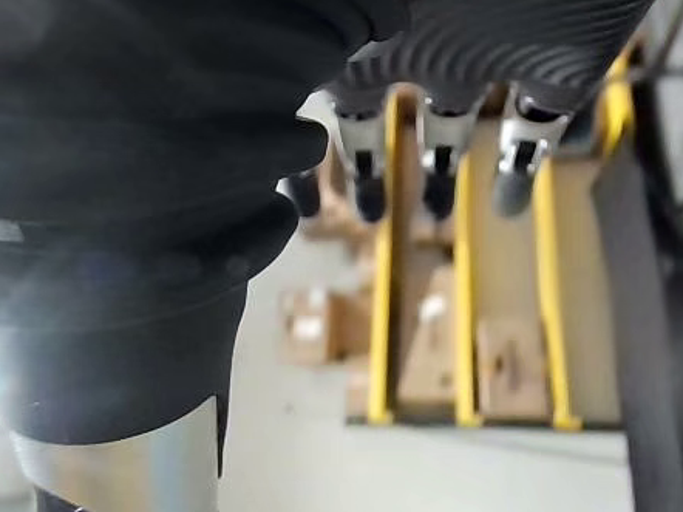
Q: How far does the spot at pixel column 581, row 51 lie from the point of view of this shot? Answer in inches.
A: 3.0 inches
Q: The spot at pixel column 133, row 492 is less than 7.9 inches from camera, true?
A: yes
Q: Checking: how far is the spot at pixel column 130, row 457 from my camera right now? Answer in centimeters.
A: 8.5 centimeters
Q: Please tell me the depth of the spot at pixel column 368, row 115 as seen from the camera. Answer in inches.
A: 4.5 inches
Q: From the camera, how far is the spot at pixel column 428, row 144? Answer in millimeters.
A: 143 millimeters
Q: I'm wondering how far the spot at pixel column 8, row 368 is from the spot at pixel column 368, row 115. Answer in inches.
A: 3.4 inches
